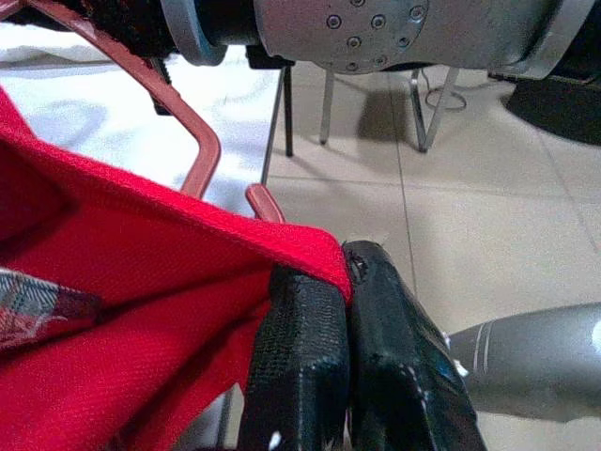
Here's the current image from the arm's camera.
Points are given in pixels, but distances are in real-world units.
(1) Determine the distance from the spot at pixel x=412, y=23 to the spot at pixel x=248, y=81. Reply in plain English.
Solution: About 21.6 centimeters.
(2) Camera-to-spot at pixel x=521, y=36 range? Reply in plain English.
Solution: Depth: 13.1 centimeters.
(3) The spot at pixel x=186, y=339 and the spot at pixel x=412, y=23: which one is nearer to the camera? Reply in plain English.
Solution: The spot at pixel x=186, y=339 is closer to the camera.
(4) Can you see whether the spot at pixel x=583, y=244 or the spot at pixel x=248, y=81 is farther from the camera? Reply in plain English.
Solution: My answer is the spot at pixel x=583, y=244.
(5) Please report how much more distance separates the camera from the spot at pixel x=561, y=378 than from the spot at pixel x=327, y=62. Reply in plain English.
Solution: The spot at pixel x=561, y=378 sits 17.6 centimeters further back.
